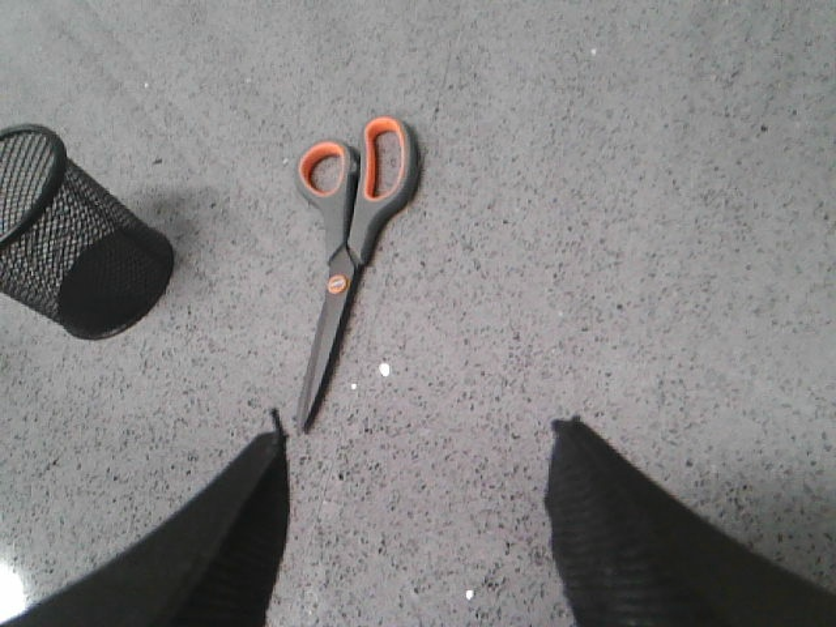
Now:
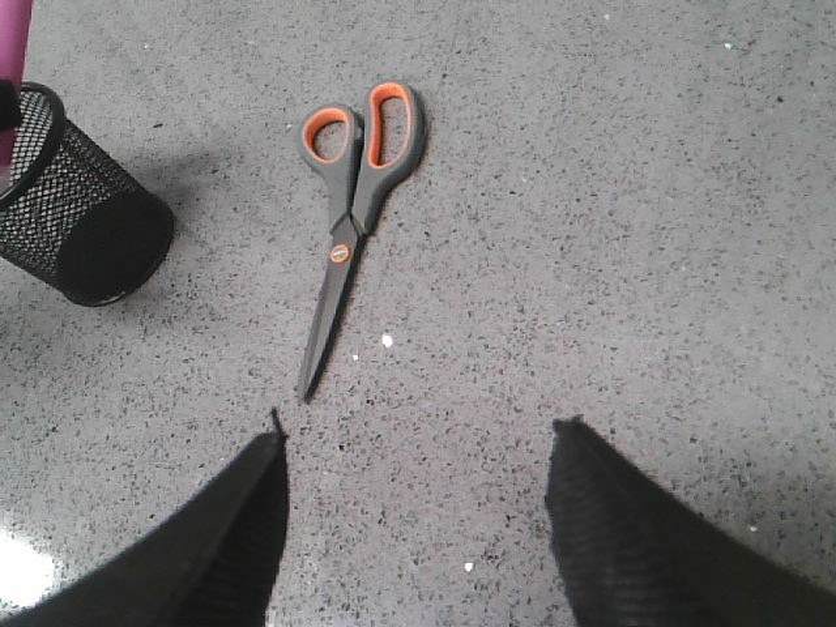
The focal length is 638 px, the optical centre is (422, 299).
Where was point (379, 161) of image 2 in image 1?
[374, 193]
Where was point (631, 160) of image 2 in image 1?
[620, 189]
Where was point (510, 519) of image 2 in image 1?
[509, 546]
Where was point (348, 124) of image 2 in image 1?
[343, 158]
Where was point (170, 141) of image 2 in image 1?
[169, 177]
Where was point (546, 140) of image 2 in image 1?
[537, 171]
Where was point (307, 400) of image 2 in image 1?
[306, 429]
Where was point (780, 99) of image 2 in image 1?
[764, 128]
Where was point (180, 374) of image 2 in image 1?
[180, 405]
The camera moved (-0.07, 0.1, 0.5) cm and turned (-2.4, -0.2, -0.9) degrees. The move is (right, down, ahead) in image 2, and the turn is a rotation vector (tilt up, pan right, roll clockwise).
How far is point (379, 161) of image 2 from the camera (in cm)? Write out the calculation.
Match in image 1: (374, 193)
Lens distortion: small
Without the rotation = (374, 193) rotated by (2.4, 0.2, 0.9) degrees = (378, 165)
Shift in y = 165 − 161 = 4 px, too small to triangulate
Estimated depth ≈ 37.1 cm
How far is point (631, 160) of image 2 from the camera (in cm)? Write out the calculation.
Match in image 1: (620, 189)
Lens distortion: small
Without the rotation = (620, 189) rotated by (2.4, 0.2, 0.9) degrees = (626, 164)
Shift in x = 626 − 631 = -5 px, too small to triangulate
Estimated depth ≈ 32.3 cm
